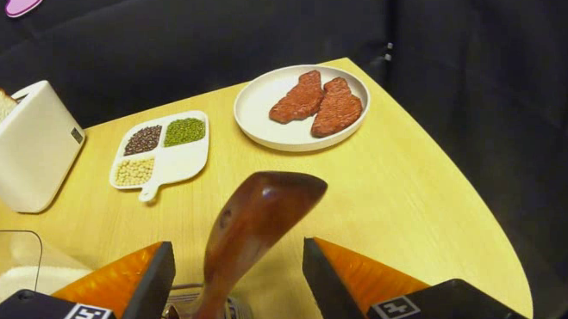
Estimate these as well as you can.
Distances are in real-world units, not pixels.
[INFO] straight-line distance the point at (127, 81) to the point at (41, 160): 29.4 centimetres
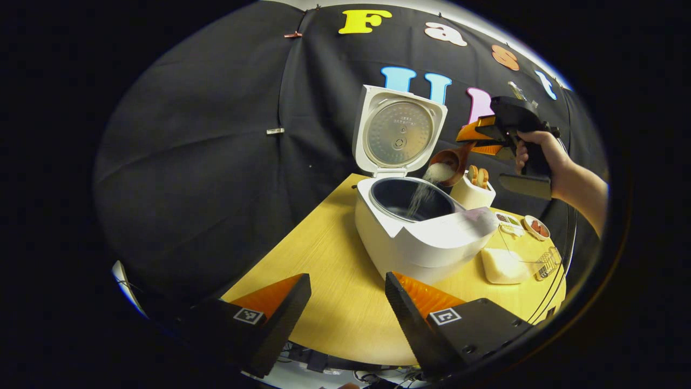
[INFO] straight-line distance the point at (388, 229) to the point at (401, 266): 7.3 centimetres
